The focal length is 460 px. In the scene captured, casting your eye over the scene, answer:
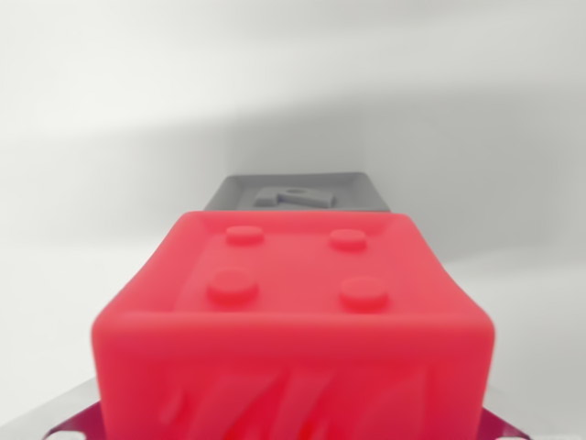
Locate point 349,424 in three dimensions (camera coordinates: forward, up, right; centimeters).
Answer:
(7.0, -3.1, 0.7)

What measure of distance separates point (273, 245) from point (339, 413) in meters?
0.033

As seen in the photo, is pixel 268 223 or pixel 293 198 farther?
pixel 293 198

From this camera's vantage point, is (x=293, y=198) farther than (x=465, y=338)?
Yes

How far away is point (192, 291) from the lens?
0.236 ft

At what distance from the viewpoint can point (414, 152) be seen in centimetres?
17.5

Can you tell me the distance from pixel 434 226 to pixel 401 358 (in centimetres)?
12.5

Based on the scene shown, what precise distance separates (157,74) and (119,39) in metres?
0.017

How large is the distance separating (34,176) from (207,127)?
0.233 feet

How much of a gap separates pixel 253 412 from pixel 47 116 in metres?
0.153

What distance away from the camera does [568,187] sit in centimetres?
17.8

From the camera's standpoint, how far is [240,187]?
0.172 meters

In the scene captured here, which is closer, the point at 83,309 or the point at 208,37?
the point at 208,37

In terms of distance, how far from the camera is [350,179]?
0.579 ft

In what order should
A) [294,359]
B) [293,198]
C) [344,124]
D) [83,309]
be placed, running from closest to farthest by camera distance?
[294,359] → [293,198] → [344,124] → [83,309]

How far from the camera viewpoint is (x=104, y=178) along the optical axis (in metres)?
0.181

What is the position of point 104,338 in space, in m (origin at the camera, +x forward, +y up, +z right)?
(0.064, -0.016, -0.027)

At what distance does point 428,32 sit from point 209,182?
0.317 ft

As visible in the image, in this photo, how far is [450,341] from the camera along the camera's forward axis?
0.067 metres

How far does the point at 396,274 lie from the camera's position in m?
0.079

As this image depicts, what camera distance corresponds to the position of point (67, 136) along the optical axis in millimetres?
176

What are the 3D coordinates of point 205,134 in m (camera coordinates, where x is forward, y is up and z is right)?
(0.175, 0.033, -0.036)

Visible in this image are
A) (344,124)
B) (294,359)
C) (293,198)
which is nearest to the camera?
(294,359)
